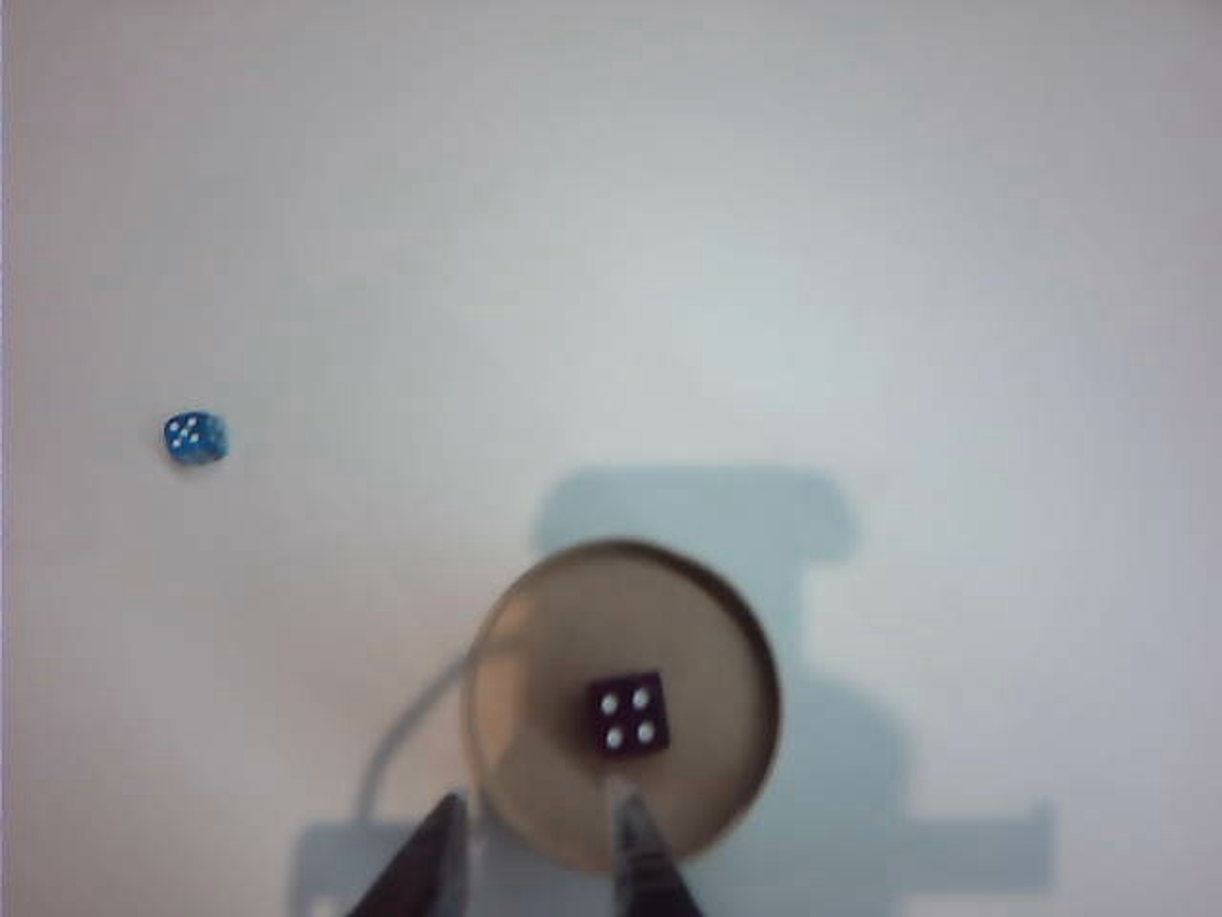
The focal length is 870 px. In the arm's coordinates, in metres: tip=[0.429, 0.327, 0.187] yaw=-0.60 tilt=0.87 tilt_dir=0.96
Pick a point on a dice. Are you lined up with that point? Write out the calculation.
Dice: at (629, 713)
Where the gripper would land if lowered straight down: (565, 778)
Gap right in the picture: about 0.010 m
Gap up in the picture: about 0.010 m
Picture right, in the arm's axes = (cos(yaw), sin(yaw)) = (cos(-0.60), sin(-0.60)) = (0.825, -0.565)
Picture up, in the arm's axes = (-sin(yaw), cos(yaw)) = (0.565, 0.825)
Move = gap right * picture right + gap up * picture up = 0.010 * (0.825, -0.565) + 0.010 * (0.565, 0.825) = (0.014, 0.003) m
Target = tip + move = (0.429, 0.327) + (0.014, 0.003) = (0.443, 0.330) m
Length of the move = sqrt(0.014^2 + 0.003^2) = 0.014 m
Lined up (within 0.02 m)? 0.014 < 0.02, so yes
